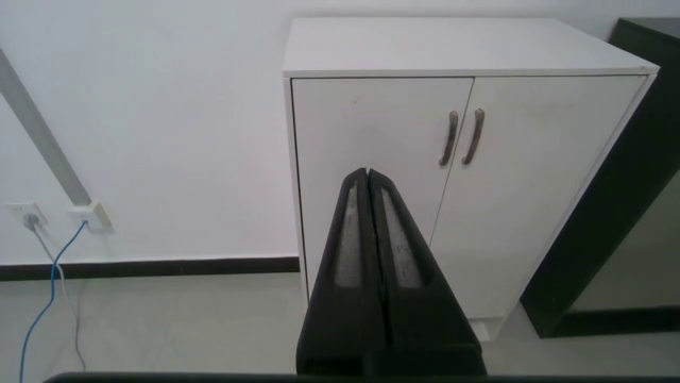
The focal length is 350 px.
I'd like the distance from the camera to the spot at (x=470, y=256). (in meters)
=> 0.740
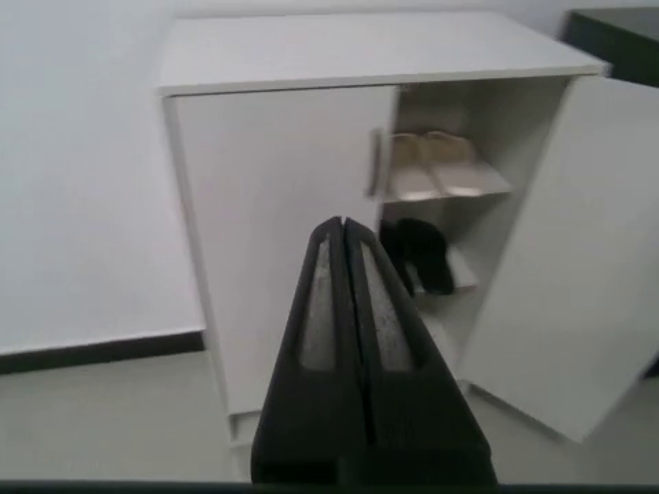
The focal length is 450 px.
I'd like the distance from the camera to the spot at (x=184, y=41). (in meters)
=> 0.557
